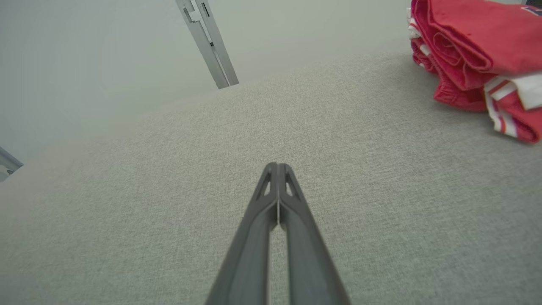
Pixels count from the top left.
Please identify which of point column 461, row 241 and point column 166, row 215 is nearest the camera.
Point column 461, row 241.
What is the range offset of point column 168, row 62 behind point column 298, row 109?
40 cm.
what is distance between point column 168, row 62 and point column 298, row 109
59 cm.
